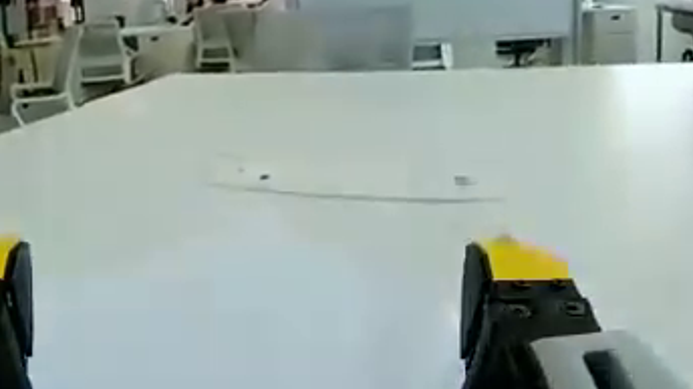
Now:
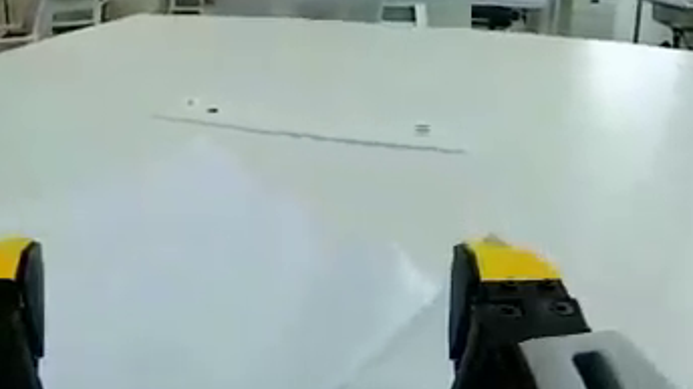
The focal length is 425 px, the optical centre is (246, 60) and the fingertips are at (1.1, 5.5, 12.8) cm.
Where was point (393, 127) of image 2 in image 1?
[432, 181]
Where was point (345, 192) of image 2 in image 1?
[392, 249]
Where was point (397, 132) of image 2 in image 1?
[437, 185]
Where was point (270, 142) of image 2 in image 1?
[313, 204]
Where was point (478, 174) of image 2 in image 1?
[514, 219]
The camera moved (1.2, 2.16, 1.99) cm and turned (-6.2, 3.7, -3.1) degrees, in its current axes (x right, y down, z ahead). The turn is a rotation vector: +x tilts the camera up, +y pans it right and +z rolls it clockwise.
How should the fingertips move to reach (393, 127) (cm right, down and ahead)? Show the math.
Match in image 1: (432, 181)
Lens distortion: too large to triangulate
Depth ~ 36.5 cm
Right of the camera ~ 13.3 cm
Down from the camera ~ 6.1 cm
Offset = (right, down, depth) - fingertips = (13.3, 6.1, 36.5) - (1.1, 5.5, 12.8) = (12.2, 0.6, 23.7) cm
Between the fingers? no
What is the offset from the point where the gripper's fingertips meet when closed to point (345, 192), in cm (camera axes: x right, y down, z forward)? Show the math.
Match in image 1: (392, 249)
Lens distortion: too large to triangulate
Depth ~ 26.8 cm
Right of the camera ~ 6.6 cm
Down from the camera ~ 8.8 cm
Offset = (right, down, depth) - fingertips = (6.6, 8.8, 26.8) - (1.1, 5.5, 12.8) = (5.5, 3.3, 14.0) cm
Between the fingers? no
